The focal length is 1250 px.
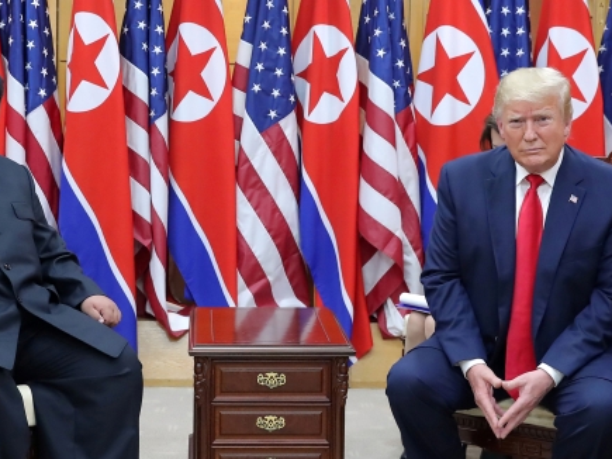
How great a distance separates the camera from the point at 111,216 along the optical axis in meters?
5.22

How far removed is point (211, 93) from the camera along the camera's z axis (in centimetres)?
528

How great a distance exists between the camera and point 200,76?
527cm

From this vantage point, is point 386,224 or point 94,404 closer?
point 94,404

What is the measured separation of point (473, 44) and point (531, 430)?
2.44 m

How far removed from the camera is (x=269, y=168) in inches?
211

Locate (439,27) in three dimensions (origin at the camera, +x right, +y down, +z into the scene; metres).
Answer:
(0.57, -0.86, 5.36)

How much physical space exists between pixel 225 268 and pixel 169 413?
738 mm

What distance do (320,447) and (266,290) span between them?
6.46 ft

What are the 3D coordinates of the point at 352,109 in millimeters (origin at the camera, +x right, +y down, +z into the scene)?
(197, -514, 5338)

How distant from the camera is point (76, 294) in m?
3.69

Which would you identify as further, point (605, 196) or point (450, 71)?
point (450, 71)

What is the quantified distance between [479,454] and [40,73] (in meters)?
2.44

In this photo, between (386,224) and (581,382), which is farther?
(386,224)

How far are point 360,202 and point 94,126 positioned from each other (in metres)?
1.19

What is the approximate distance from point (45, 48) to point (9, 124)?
0.36 m

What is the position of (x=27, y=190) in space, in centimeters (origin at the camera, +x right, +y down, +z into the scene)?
(-85, -12, 374)

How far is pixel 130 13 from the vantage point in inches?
208

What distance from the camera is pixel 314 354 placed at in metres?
3.46

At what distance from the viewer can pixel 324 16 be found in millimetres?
5316

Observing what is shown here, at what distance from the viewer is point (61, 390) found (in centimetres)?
345
